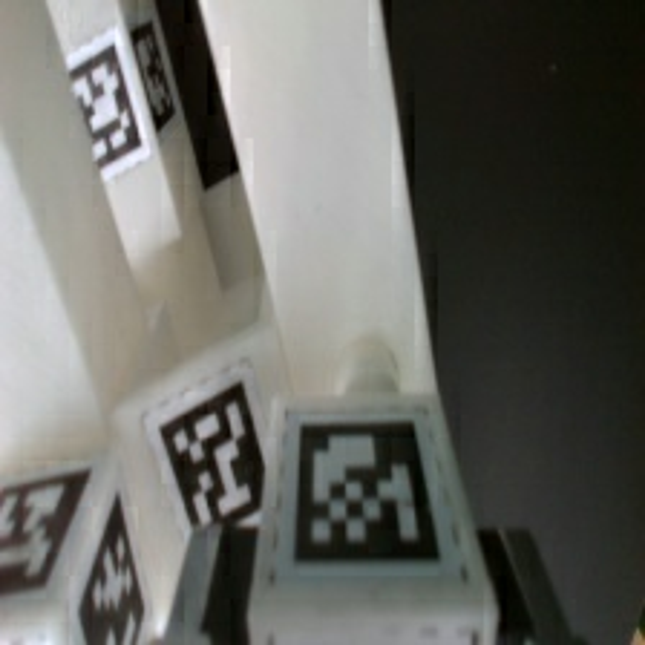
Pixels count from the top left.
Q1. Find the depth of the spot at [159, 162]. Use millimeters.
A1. About 157 mm

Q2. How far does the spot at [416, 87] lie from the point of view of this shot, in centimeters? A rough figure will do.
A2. About 18 cm

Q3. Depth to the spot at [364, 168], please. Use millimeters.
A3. About 89 mm

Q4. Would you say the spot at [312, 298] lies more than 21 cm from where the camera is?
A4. No

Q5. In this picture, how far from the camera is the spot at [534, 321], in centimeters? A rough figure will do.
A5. About 21 cm

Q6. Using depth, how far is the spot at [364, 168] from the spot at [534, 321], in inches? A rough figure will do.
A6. About 6 in

